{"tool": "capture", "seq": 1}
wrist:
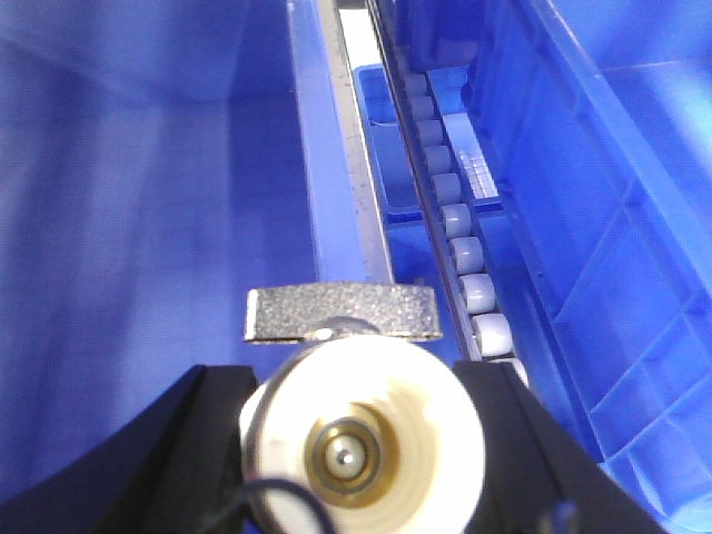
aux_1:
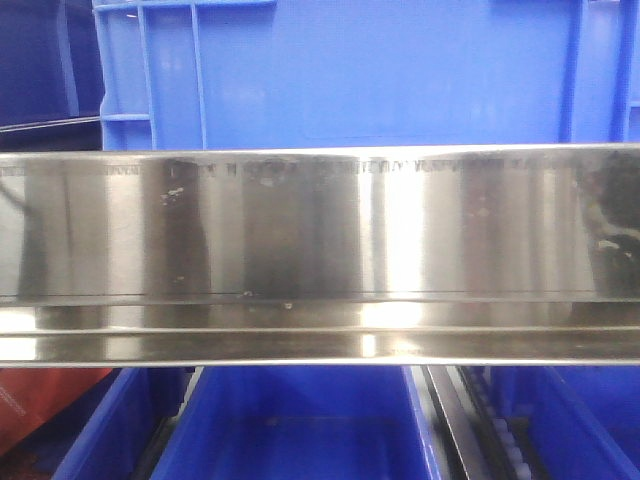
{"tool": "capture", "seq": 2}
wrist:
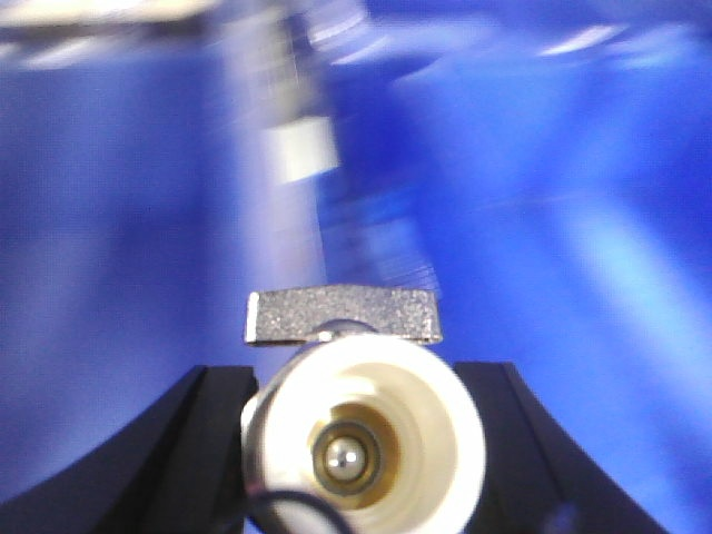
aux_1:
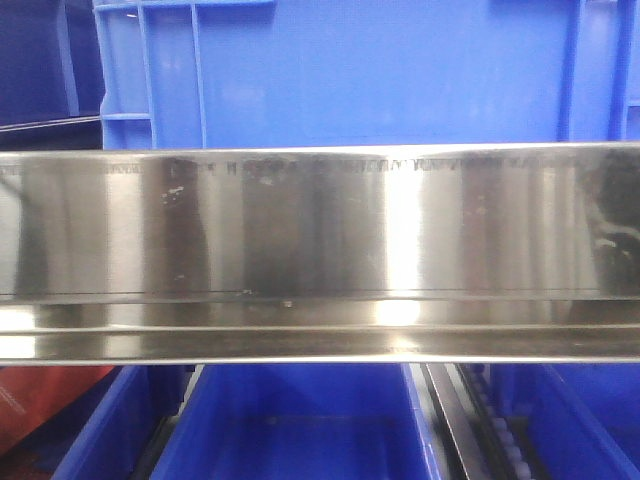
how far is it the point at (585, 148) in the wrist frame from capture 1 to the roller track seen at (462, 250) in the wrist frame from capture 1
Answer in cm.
approx 11.2 cm
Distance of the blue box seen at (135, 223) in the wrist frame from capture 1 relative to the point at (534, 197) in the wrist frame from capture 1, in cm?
Best guess: 29.9 cm.
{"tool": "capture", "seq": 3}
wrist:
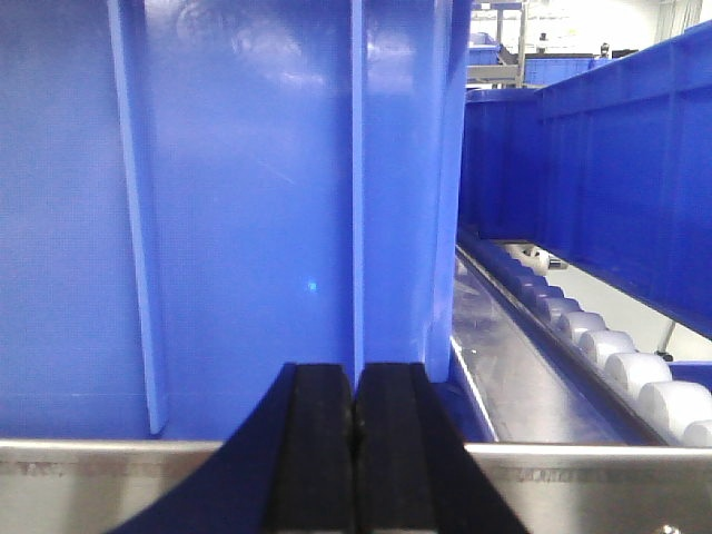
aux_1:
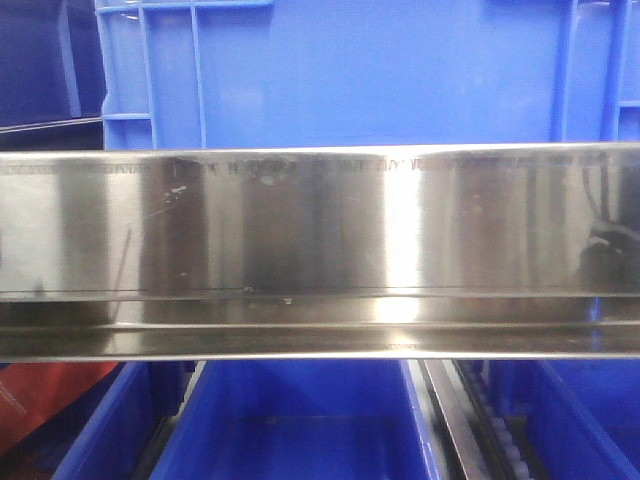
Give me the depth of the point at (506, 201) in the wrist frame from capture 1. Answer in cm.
Estimated at 51.2 cm.
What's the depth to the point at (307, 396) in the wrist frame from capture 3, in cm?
Approximately 9.5 cm.
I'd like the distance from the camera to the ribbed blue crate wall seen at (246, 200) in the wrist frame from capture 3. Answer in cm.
I'd estimate 18.1 cm.
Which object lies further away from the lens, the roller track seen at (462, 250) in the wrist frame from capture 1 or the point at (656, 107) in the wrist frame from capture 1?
The more distant is the point at (656, 107) in the wrist frame from capture 1.
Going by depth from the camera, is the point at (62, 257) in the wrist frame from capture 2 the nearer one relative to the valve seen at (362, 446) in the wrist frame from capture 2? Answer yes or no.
No
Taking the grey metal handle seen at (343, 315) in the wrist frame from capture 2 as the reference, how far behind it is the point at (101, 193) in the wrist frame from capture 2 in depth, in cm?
It's 35.1 cm farther away.
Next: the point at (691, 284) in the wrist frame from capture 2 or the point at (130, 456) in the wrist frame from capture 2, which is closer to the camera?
The point at (130, 456) in the wrist frame from capture 2 sits closer.
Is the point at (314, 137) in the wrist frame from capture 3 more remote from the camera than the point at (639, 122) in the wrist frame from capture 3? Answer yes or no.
No
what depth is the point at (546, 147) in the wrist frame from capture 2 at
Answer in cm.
About 53.0 cm.
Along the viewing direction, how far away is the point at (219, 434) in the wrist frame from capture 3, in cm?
It's roughly 21.6 cm from the lens.
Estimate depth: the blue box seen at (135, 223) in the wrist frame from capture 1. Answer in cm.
Its depth is about 40.3 cm.
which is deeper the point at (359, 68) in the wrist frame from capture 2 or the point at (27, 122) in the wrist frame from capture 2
The point at (359, 68) in the wrist frame from capture 2 is the more distant one.
